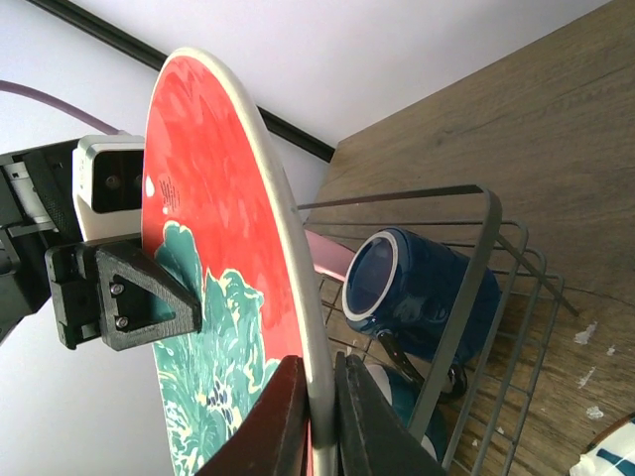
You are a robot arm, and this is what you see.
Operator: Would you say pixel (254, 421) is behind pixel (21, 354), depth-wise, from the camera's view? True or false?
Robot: False
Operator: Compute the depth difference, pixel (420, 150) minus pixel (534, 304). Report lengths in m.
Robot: 0.252
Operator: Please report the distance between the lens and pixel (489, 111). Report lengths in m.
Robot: 0.417
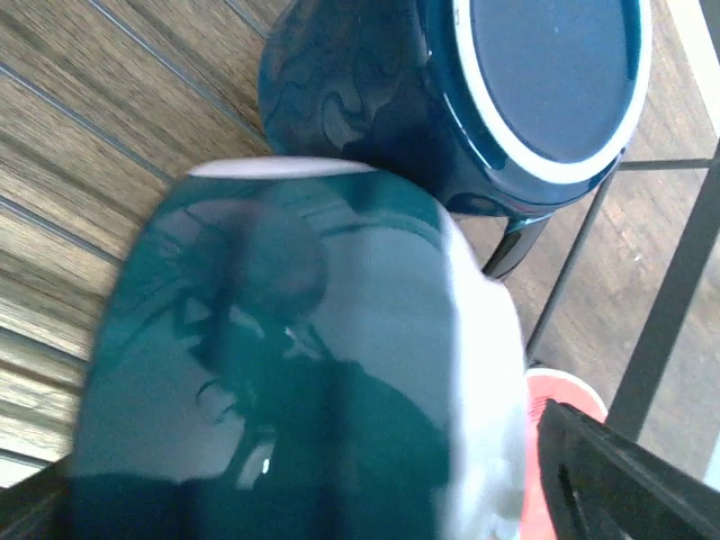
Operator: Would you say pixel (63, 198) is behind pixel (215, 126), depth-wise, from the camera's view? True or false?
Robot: False
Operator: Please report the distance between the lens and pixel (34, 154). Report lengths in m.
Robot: 0.134
